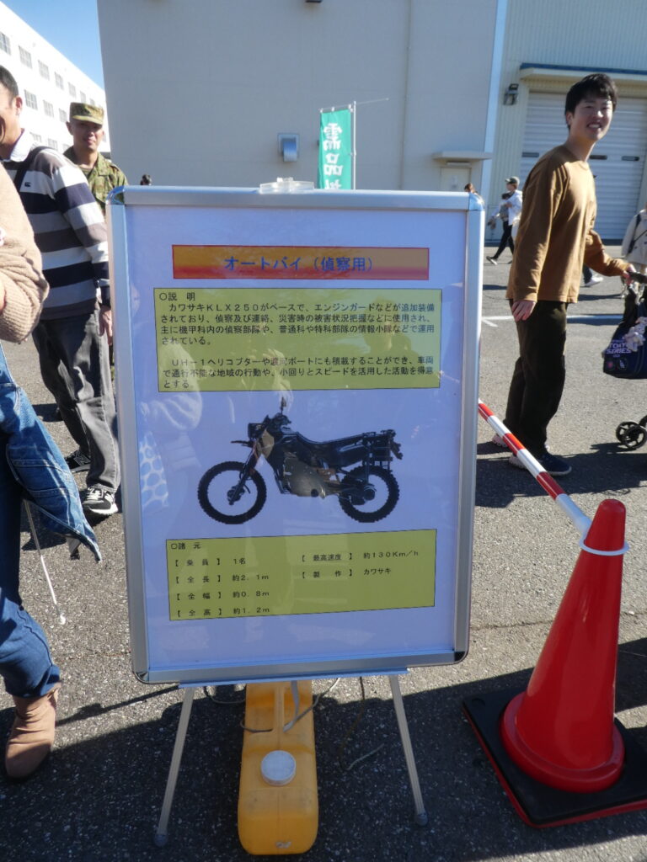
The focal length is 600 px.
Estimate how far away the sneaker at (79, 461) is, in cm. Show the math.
Opposite edges: (74, 451), (87, 471)
True span parallel to the image plane ~ 12.0 cm
Apparent span = sqrt((87 - 74)**2 + (471 - 451)**2) = 24 px
Depth = focal length * true span / apparent span = 600 * 12.0 / 24 = 300.0 cm
